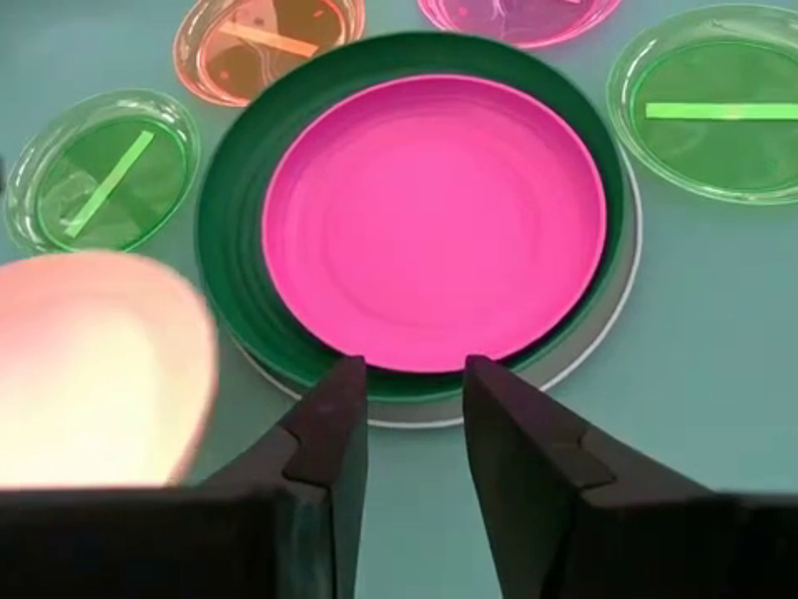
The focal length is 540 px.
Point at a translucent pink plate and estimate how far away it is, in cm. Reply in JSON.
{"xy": [529, 24], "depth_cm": 39.0}
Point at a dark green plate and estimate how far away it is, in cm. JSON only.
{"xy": [374, 60], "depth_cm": 36.2}
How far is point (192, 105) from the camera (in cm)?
42.7
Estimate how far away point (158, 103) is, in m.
0.435
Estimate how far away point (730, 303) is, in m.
0.290
